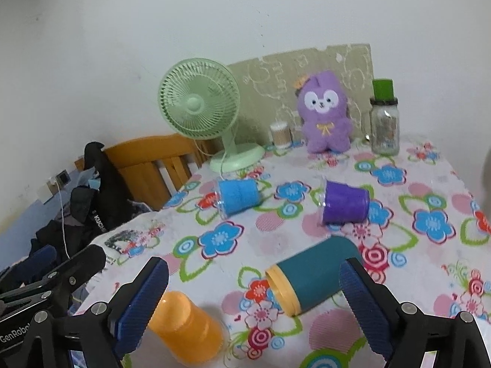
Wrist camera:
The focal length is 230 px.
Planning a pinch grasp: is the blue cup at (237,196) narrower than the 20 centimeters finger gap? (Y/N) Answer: Y
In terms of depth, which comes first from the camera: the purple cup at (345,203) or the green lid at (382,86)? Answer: the purple cup
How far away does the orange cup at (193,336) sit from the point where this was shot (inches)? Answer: 7.6 inches
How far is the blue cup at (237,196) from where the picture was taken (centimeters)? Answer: 42.6 centimeters
